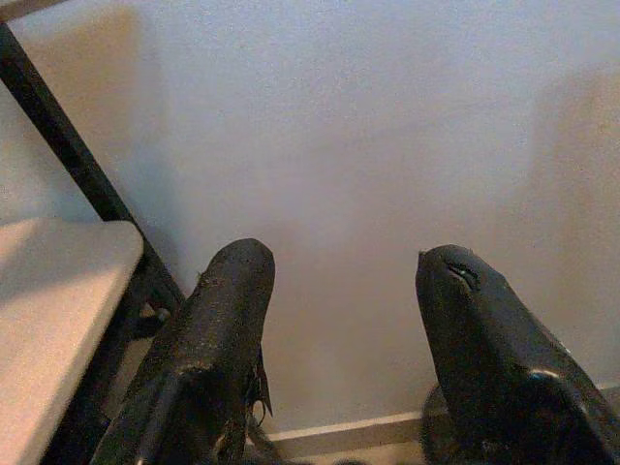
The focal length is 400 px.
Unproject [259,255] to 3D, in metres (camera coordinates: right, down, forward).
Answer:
(-0.013, 0.005, 0.093)

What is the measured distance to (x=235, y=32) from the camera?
338 millimetres

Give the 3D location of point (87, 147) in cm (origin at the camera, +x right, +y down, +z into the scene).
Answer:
(-22.2, -8.4, 38.6)

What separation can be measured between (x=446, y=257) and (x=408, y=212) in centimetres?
38.3

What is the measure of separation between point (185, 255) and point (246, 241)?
40.2 cm

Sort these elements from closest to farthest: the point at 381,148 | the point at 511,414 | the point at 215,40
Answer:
the point at 511,414
the point at 215,40
the point at 381,148

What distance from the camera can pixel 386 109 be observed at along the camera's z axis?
0.387m

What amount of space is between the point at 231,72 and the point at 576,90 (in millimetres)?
334

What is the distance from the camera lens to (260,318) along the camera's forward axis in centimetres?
8.2

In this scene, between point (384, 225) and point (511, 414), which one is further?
point (384, 225)

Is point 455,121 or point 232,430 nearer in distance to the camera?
point 232,430

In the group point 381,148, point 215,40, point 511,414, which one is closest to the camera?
point 511,414

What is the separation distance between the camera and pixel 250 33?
339 mm

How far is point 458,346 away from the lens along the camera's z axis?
7.4cm

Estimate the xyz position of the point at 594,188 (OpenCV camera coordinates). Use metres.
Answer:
(0.323, -0.051, 0.453)

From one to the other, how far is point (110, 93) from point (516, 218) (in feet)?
1.499

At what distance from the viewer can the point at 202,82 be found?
0.361 metres

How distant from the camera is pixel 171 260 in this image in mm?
479

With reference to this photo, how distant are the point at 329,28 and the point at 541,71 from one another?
0.205 metres

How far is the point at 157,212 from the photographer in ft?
1.439

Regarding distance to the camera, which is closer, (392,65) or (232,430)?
(232,430)

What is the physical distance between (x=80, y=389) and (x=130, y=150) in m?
0.222

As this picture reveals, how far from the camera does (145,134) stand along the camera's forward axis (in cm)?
38.4
